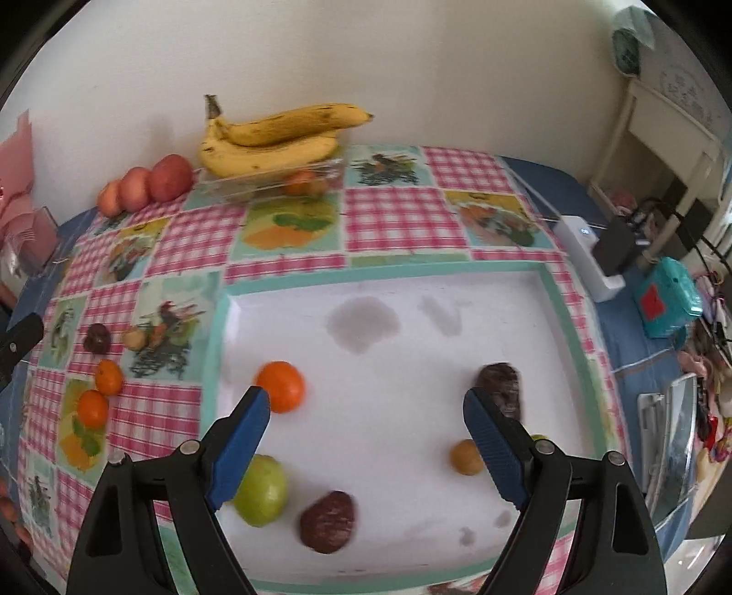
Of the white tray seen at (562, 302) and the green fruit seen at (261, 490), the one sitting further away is the white tray.
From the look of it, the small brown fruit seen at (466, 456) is 15.5 cm from the camera.
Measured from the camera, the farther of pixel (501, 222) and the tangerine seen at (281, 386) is pixel (501, 222).
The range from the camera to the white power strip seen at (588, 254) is 24.8 cm.
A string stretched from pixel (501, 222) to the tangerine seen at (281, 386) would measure 29.4 cm.
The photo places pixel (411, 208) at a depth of 30.5 cm.
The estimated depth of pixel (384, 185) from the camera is 33.7 cm.
